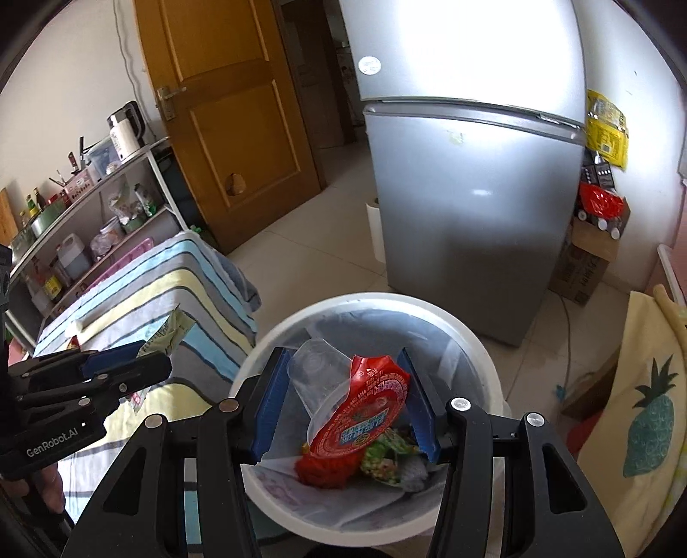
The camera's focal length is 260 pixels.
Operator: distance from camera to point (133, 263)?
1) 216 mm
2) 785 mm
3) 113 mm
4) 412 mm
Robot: 4
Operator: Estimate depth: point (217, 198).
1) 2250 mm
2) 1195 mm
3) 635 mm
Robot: 2
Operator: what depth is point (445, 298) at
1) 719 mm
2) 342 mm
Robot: 1
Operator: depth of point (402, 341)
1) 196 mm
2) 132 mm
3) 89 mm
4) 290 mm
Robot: 4
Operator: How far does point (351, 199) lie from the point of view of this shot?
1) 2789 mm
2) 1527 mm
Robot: 2
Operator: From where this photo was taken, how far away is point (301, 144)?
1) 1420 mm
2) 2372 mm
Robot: 1
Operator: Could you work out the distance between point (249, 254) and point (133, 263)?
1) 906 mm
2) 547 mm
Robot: 1
